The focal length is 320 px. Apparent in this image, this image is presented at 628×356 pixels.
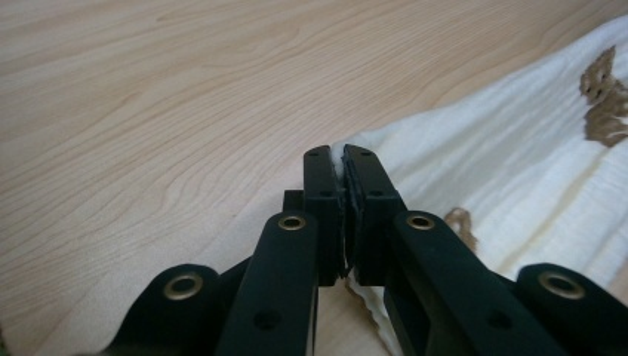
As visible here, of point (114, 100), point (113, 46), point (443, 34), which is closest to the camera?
point (114, 100)

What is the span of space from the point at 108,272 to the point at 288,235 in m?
0.11

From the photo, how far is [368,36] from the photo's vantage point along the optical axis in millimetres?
242

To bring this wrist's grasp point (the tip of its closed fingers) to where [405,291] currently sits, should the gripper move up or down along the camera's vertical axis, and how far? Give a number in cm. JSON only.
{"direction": "down", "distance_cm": 2.4}

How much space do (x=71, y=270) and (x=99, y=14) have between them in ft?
0.63

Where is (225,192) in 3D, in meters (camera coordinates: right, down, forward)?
(-0.045, 0.007, 0.165)

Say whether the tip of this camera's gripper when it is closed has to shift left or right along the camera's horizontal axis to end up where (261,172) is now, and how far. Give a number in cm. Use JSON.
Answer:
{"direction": "left", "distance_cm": 3.8}

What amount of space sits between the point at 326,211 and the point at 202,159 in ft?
0.36

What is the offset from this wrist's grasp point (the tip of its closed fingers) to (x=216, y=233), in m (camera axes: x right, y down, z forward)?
(-0.056, 0.024, 0.041)

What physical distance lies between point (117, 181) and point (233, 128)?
0.07 metres

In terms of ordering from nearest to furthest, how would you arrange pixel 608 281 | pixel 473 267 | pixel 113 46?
pixel 473 267
pixel 608 281
pixel 113 46

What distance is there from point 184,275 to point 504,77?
0.801 feet

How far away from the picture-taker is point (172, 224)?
154 mm

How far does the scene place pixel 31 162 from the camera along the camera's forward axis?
0.17 meters

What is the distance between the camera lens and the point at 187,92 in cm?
19.9

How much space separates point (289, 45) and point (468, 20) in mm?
154

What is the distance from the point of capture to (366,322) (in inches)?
5.39

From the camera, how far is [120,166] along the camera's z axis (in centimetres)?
16.8

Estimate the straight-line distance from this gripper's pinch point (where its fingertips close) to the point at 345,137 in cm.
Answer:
8.2

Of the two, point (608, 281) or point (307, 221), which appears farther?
point (608, 281)

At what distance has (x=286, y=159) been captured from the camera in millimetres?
178

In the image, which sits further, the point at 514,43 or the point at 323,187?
the point at 514,43

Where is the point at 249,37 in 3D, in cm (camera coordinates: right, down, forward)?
(-4.6, -10.1, 23.0)

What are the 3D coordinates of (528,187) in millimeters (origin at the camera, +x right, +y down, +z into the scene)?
(122, 5, 182)

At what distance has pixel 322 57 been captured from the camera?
0.738ft

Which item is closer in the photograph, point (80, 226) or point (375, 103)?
point (80, 226)

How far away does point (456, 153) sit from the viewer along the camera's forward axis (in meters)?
0.18
